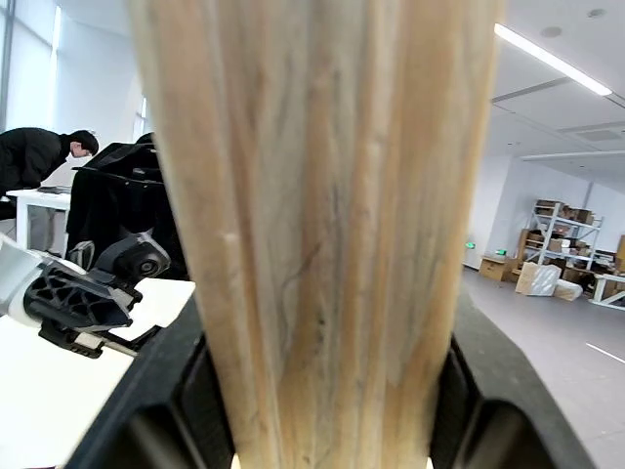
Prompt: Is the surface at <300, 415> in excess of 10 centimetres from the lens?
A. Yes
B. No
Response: B

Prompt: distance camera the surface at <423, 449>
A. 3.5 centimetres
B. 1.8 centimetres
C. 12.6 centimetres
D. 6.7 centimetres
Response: D

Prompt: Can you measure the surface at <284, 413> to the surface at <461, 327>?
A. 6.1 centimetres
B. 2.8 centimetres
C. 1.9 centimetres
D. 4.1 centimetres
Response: D

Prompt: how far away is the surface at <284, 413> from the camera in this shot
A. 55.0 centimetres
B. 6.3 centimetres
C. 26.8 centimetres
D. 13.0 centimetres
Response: B

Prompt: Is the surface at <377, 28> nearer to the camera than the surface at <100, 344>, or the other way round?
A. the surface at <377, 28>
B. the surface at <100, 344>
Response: A

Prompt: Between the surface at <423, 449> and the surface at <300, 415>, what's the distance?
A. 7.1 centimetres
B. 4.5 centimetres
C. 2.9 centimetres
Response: C

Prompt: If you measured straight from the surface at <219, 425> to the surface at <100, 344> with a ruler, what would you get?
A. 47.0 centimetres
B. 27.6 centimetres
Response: B

